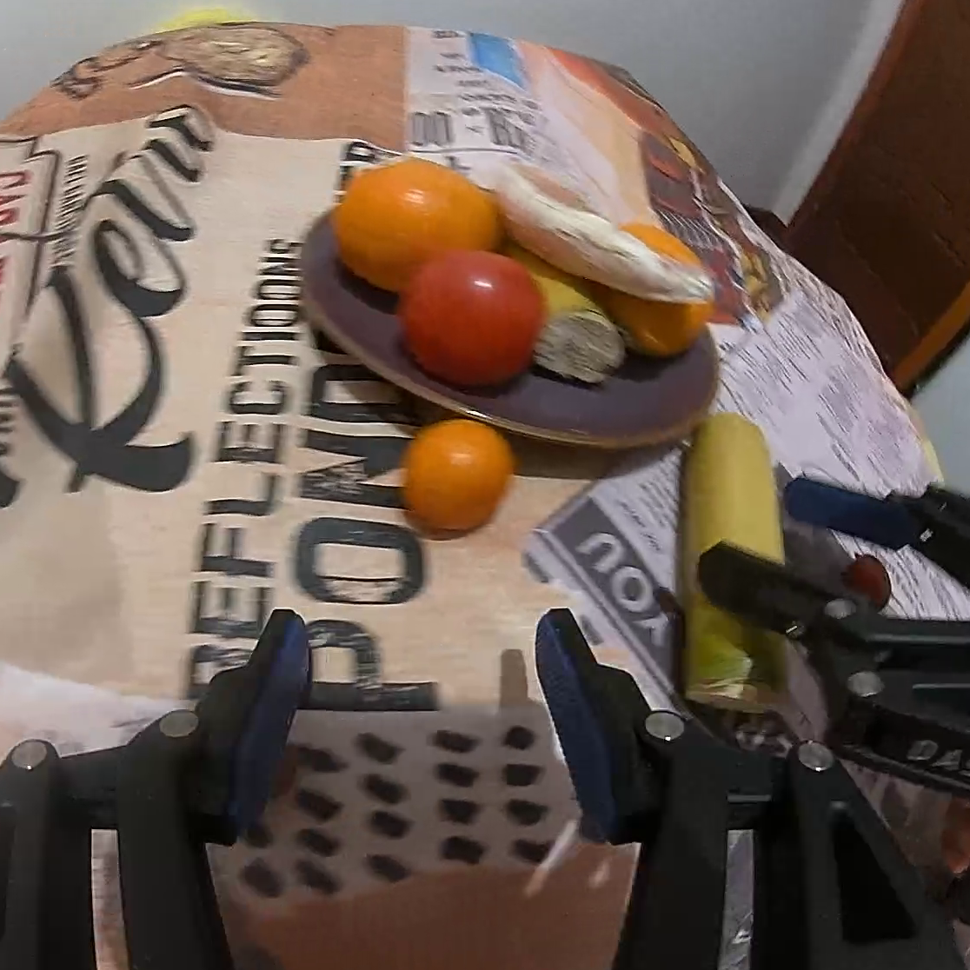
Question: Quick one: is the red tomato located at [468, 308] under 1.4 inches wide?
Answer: no

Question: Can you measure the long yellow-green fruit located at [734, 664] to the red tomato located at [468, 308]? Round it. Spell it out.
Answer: five inches

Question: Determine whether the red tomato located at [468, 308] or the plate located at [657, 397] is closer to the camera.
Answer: the red tomato

